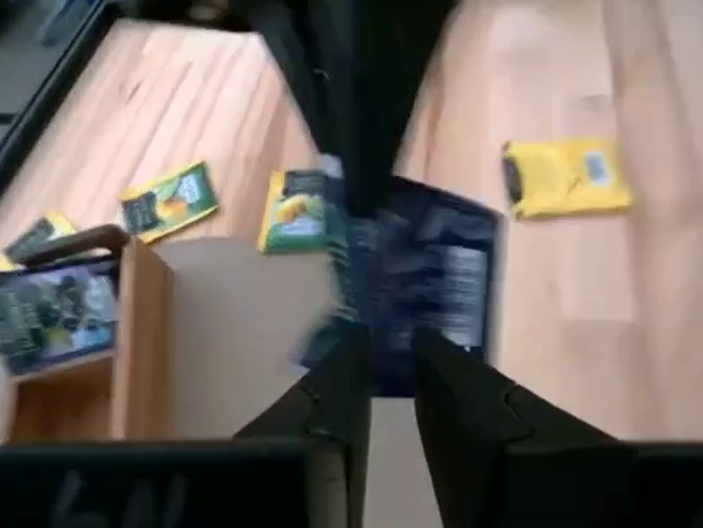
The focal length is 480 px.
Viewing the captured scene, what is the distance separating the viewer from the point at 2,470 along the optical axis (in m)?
0.034

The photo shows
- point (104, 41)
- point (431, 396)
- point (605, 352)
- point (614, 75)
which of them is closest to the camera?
point (431, 396)

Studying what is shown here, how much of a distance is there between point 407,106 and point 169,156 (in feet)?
1.156

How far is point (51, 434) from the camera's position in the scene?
0.282 meters

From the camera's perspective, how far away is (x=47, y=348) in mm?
272

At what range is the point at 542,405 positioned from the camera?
0.067 metres

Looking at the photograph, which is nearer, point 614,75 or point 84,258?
point 84,258

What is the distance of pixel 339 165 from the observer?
0.124 m

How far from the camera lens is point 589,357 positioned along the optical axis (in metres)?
0.268

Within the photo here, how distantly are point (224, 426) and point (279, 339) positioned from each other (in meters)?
0.062

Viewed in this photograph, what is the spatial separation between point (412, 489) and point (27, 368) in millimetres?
224

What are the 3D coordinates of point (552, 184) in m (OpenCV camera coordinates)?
(0.140, -0.055, 0.329)

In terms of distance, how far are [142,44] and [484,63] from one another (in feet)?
1.224

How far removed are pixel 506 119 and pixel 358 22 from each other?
0.294 metres

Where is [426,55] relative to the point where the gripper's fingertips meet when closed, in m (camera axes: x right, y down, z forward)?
(0.010, -0.074, 0.012)

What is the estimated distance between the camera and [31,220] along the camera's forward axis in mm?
413

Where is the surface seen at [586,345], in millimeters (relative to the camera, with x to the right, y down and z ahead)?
(135, 47, 271)

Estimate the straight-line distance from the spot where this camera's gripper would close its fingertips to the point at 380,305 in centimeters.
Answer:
1.7

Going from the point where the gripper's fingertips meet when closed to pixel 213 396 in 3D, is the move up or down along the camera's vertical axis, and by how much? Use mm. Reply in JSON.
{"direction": "down", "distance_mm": 63}

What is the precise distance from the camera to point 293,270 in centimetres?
33.3

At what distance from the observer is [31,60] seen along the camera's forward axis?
224.1 centimetres

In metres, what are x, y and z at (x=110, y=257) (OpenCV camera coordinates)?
(-0.158, -0.004, 0.309)

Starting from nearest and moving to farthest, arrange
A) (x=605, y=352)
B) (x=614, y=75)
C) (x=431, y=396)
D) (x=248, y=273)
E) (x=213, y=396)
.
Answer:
(x=431, y=396) < (x=605, y=352) < (x=213, y=396) < (x=248, y=273) < (x=614, y=75)

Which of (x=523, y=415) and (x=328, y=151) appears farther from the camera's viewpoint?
(x=328, y=151)

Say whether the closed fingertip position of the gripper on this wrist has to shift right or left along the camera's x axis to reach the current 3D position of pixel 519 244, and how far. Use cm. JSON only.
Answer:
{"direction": "right", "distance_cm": 10.1}

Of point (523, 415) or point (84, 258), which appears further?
point (84, 258)

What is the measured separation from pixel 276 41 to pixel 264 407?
21.8 cm
